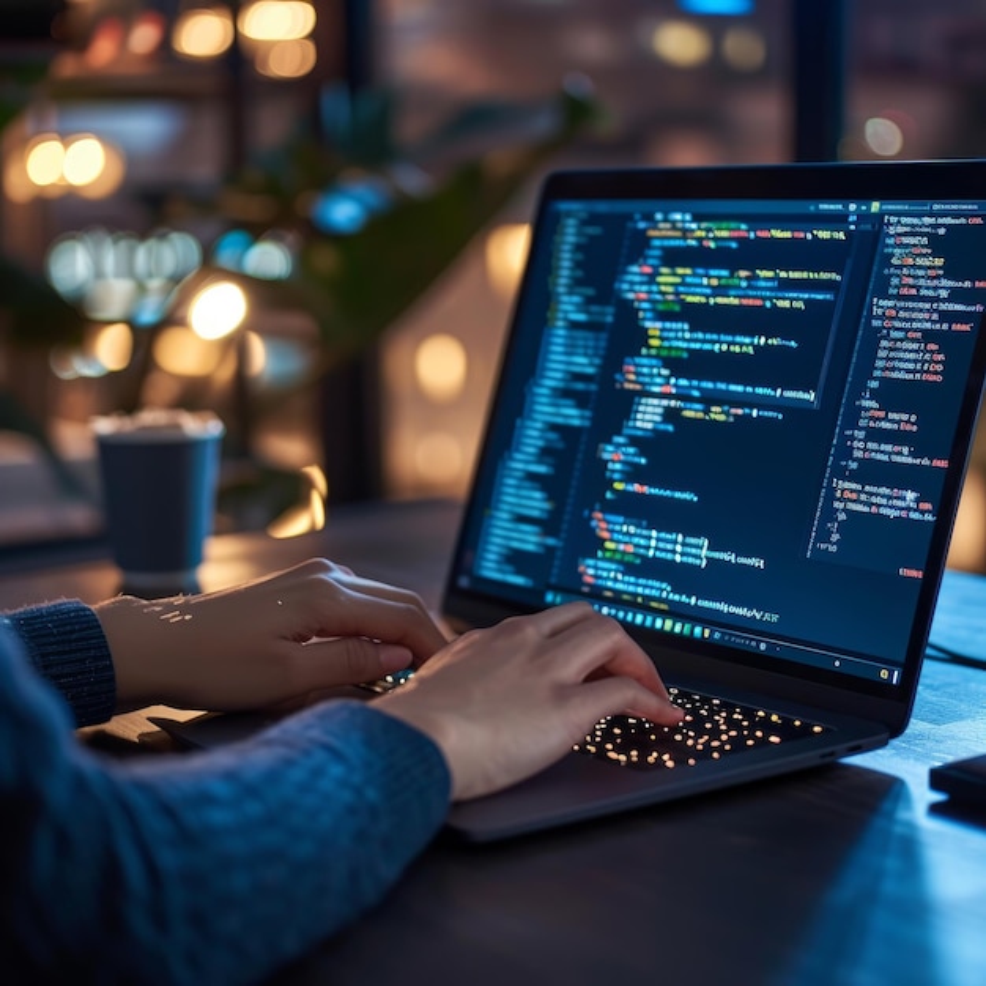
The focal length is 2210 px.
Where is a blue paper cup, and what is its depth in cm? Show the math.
Location: (158, 495)
Endpoints: (158, 594), (159, 411)
Apparent span = √((159 - 158)² + (594 - 411)²) = 183 px
Physical span ≈ 11.0 cm
Depth = focal length · physical span / apparent span = 2210 · 11.0 / 183 = 132.8 cm
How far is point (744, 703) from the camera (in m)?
0.999
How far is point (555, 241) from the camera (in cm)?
116.2
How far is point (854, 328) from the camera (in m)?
1.008
